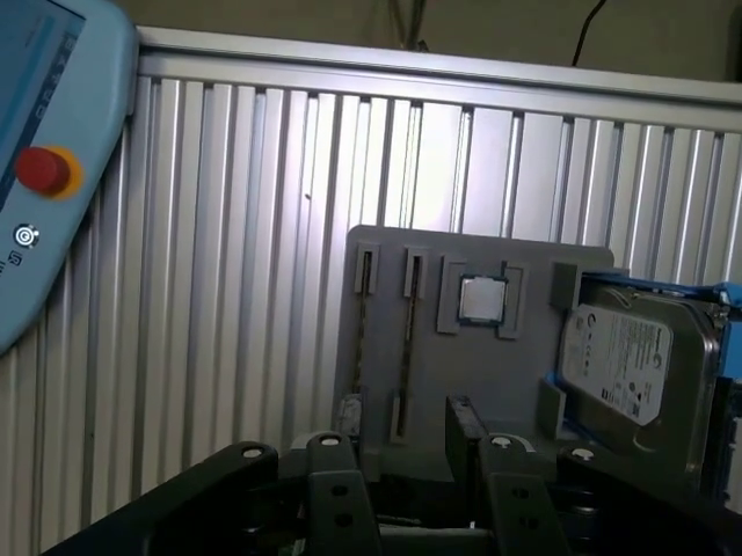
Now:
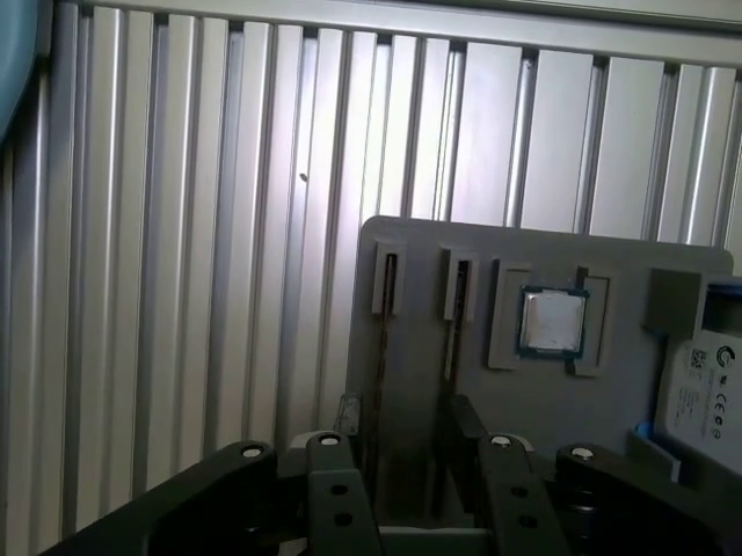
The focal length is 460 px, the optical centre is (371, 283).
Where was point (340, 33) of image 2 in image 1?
[333, 96]
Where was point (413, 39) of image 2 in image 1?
[385, 101]
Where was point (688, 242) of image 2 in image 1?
[582, 242]
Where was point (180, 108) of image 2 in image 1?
[220, 149]
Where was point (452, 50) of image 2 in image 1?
[413, 108]
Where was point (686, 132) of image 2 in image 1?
[580, 164]
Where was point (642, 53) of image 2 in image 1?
[548, 110]
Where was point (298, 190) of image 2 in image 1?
[304, 206]
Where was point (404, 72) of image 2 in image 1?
[378, 123]
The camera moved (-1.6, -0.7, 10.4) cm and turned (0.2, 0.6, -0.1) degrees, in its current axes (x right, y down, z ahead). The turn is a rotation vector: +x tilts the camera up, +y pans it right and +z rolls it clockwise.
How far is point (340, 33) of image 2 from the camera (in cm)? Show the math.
In image 1: (333, 96)
Lens distortion: small
Without the rotation = (333, 96) rotated by (-0.2, -0.6, 0.1) degrees = (329, 98)
Shift in y = 98 − 33 = 65 px
Pixels from centre = 98 − 283 = -185 px
Depth = (focal length × move down − pixels from centre × move ahead) ÷ shift = (460 × (-0.7) − (-185) × 10.4) ÷ 65 = (-322 − (-1924)) ÷ 65 = 1602 ÷ 65 = 24.6 cm
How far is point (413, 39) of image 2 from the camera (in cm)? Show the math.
In image 1: (385, 101)
Lens distortion: small
Without the rotation = (385, 101) rotated by (-0.2, -0.6, 0.1) degrees = (380, 103)
Shift in y = 103 − 39 = 64 px
Pixels from centre = 103 − 283 = -180 px
Depth = (focal length × move down − pixels from centre × move ahead) ÷ shift = (460 × (-0.7) − (-180) × 10.4) ÷ 64 = (-322 − (-1872)) ÷ 64 = 1550 ÷ 64 = 24.2 cm
